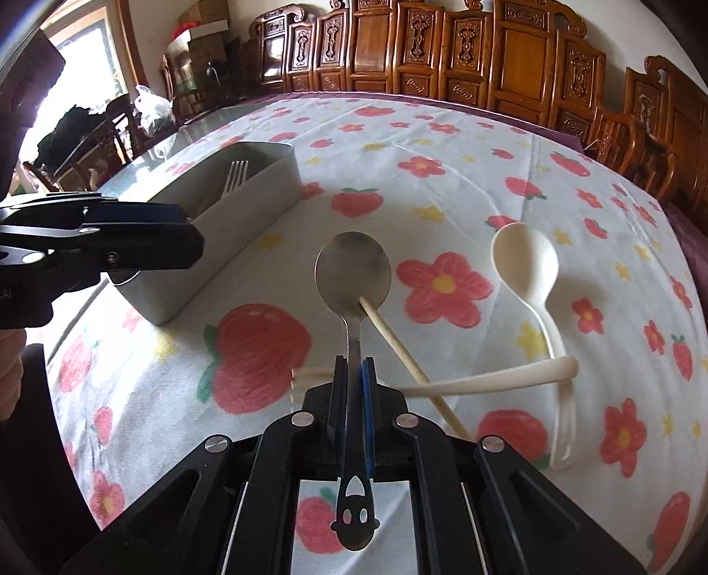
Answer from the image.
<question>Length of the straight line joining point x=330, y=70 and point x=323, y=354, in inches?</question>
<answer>~60.7 in.</answer>
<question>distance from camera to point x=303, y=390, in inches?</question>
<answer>~5.8 in.</answer>
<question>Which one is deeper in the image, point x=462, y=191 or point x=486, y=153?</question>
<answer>Point x=486, y=153.</answer>
